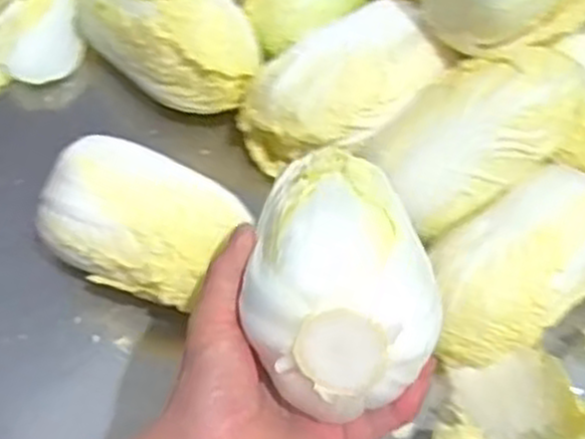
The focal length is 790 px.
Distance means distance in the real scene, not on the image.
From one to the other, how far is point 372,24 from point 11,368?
1.287ft

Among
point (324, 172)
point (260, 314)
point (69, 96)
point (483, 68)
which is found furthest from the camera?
point (69, 96)

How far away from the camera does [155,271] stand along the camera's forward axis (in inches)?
21.77

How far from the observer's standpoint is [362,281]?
330 millimetres

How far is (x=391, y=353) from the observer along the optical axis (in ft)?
1.103

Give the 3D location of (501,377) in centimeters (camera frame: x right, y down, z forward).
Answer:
(15.2, 11.6, 58.9)

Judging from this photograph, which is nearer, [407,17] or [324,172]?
[324,172]

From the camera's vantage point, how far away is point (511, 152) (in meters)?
0.578

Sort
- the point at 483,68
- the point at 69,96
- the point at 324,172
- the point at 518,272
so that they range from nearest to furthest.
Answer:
1. the point at 324,172
2. the point at 518,272
3. the point at 483,68
4. the point at 69,96

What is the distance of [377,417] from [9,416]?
32.6 cm

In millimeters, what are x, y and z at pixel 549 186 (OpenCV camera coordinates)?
(183, -23, 589)

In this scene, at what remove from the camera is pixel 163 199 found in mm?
550

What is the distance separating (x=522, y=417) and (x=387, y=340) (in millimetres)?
274

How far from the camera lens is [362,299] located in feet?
1.079

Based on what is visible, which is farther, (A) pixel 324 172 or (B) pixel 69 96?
(B) pixel 69 96

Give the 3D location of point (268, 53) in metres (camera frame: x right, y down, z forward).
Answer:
(-0.021, -0.140, 0.686)

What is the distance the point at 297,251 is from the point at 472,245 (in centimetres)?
25.9

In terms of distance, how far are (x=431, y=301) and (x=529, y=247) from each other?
230mm

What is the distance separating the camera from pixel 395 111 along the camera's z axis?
0.633m

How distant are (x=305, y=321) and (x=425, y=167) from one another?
11.14 inches

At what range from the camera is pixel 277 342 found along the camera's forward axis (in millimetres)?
336

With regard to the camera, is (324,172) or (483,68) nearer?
(324,172)

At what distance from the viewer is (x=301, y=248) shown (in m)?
0.336
